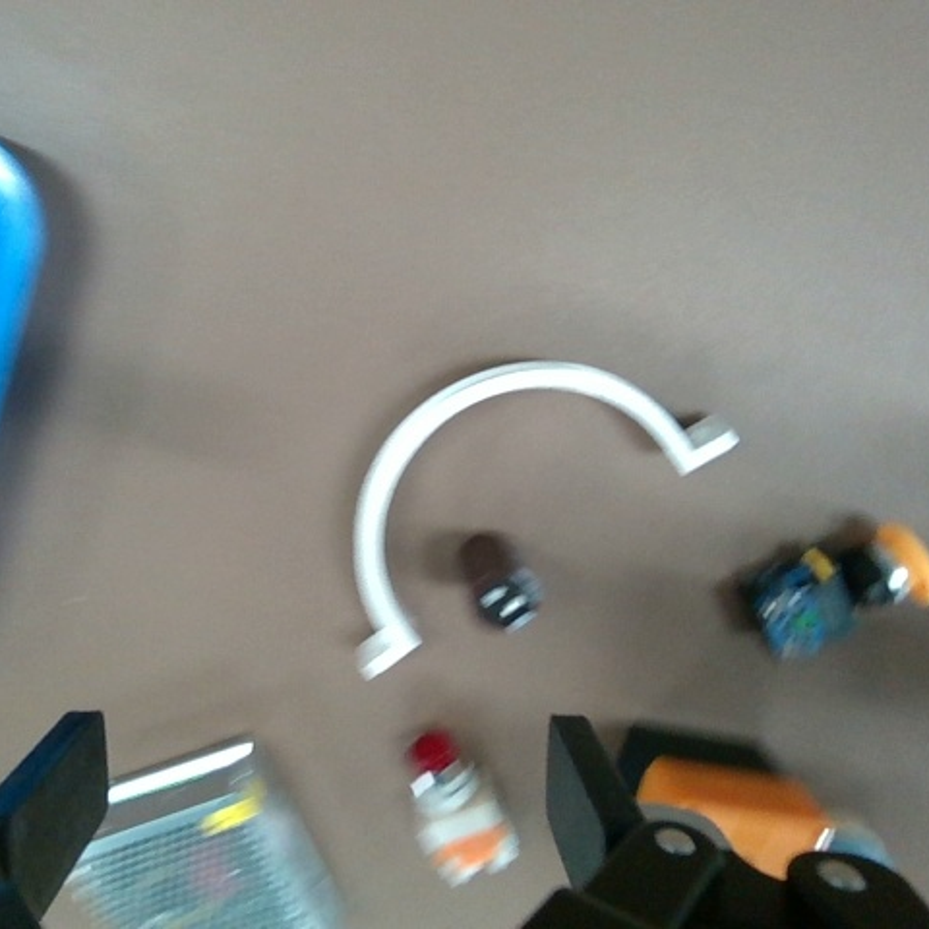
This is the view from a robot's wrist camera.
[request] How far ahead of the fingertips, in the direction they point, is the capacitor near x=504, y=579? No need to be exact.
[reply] 6 inches
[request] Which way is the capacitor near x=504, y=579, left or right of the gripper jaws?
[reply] Right
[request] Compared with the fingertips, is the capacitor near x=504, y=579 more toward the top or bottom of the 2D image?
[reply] Top
